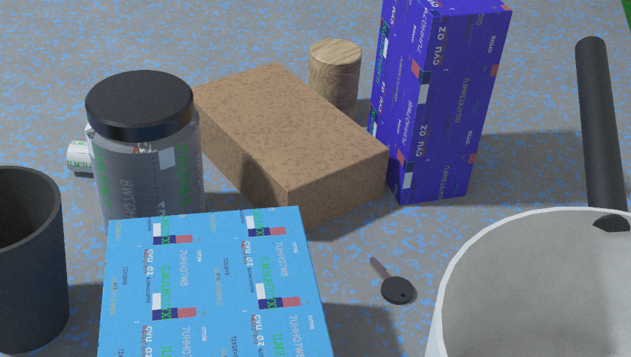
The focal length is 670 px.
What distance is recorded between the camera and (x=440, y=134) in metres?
0.519

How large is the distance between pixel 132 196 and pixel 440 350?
9.64 inches

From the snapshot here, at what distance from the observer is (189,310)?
34.7cm

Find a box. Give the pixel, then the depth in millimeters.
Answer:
[288,144], 531 millimeters

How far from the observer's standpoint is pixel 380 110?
1.874 ft

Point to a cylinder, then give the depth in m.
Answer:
[335, 73], 0.601 m

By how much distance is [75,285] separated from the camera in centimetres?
47.3

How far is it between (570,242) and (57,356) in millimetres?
327

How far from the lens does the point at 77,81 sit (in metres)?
0.681

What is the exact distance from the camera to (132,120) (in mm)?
426

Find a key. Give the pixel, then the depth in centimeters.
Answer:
(393, 285), 48.4 centimeters

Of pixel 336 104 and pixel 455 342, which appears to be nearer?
pixel 455 342

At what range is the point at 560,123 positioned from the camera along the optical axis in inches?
26.33

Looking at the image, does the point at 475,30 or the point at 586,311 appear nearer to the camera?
the point at 586,311

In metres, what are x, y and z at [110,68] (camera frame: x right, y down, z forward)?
(-0.215, -0.115, 0.703)

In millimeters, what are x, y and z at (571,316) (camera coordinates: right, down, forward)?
(169, 91, 442)

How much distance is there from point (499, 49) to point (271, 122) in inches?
7.44

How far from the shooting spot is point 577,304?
1.427 ft

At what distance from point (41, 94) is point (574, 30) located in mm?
626
